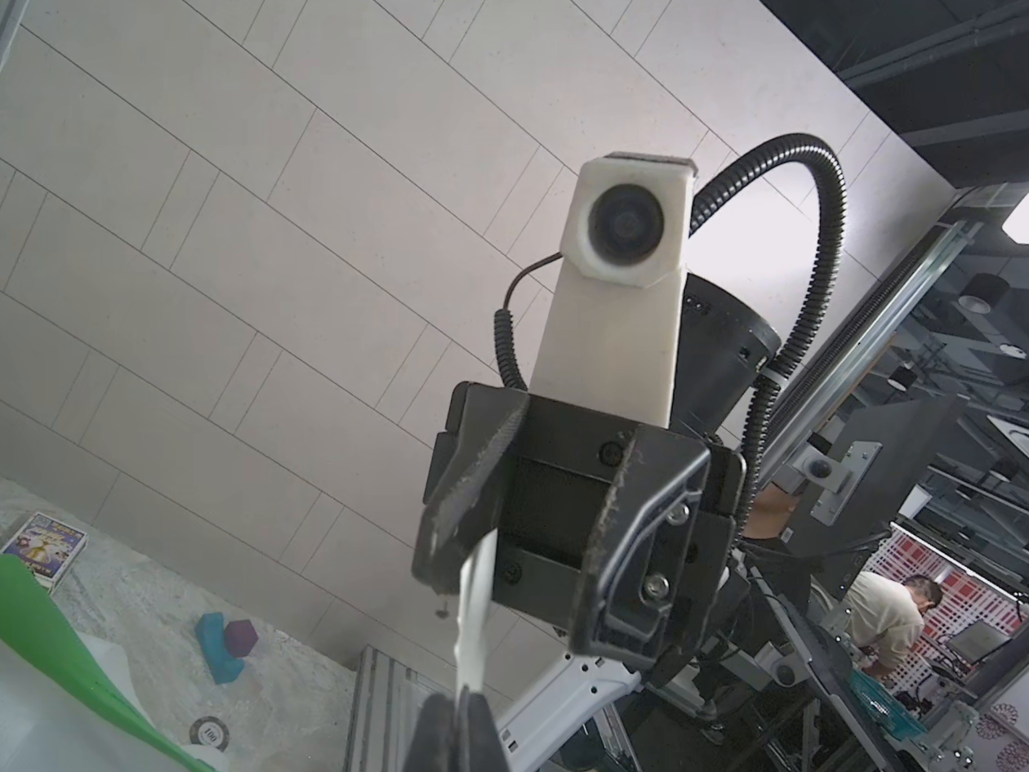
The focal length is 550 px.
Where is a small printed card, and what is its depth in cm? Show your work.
Location: (44, 542)
Endpoints: (21, 527), (70, 564)
Size in the image = √((70 − 21)² + (564 − 527)²) = 61 px
True size ≈ 6.4 cm
Distance = focal length × true size / size in the image = 550 × 6.4 / 61 = 57.7 cm
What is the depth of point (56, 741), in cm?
25.7
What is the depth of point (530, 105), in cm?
62.0
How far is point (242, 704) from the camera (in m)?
0.603
